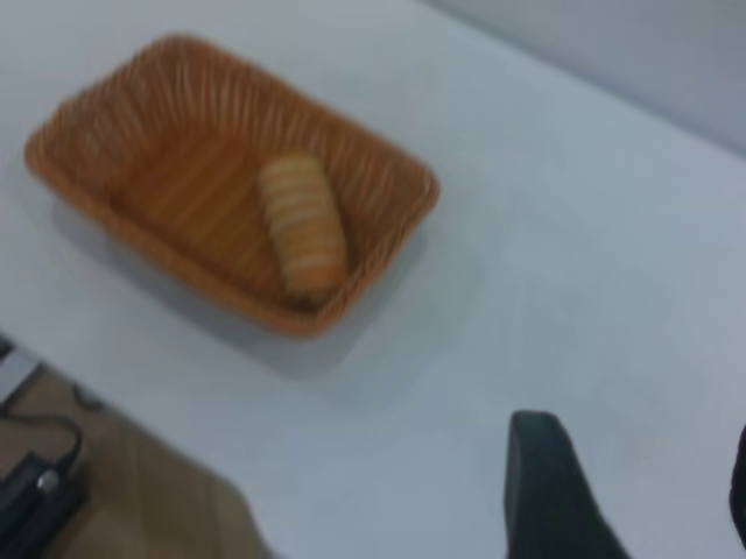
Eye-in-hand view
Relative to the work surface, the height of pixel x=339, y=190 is 0.03 m.
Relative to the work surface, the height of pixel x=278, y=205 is 0.05 m.
